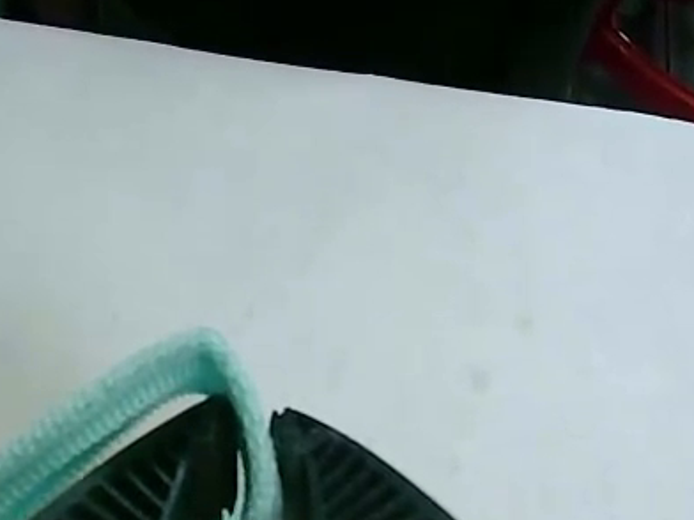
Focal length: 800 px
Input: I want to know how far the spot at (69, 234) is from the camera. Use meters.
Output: I'd say 0.301 m.
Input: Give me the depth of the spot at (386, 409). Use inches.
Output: The depth is 11.3 in.
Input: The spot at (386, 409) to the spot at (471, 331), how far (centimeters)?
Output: 4.2 cm
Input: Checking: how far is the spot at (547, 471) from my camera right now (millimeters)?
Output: 284 mm or so.
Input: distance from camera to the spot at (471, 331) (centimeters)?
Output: It's 29.7 cm away.
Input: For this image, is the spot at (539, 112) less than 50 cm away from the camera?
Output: yes
